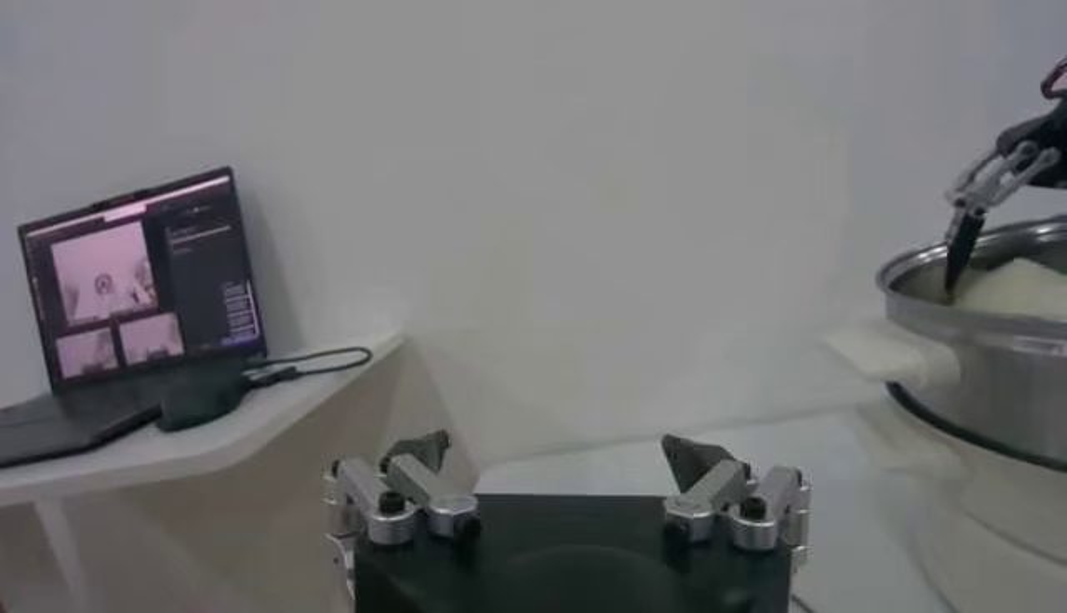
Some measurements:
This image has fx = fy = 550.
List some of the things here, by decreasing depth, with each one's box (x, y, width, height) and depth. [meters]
- black laptop: [0, 168, 267, 298], 0.740 m
- silver steamer pot: [877, 217, 190, 254], 0.267 m

